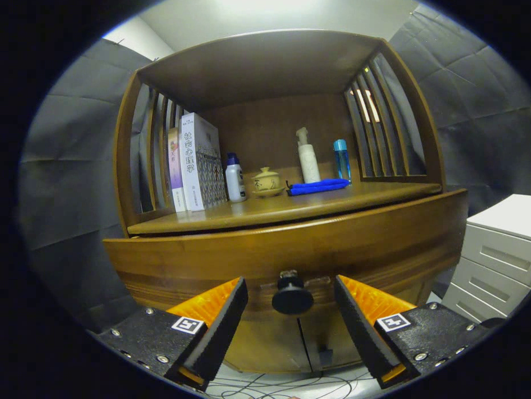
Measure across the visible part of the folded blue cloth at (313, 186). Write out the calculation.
Real size ≈ 13.5 cm
Opposite edges: (289, 190), (350, 182)
Size in pixels = √((350 − 289)² + (190 − 182)²) = 62 px
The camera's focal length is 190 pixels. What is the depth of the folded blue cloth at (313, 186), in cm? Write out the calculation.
Depth = focal length × real size / size in pixels = 190 × 13.5 / 62 = 41.4 cm
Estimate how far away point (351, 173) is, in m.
0.551
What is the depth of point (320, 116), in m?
0.530
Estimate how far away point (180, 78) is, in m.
0.285
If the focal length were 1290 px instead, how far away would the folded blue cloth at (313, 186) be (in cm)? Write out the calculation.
Depth = focal length × real size / size in pixels = 1290 × 13.5 / 62 = 280.9 cm
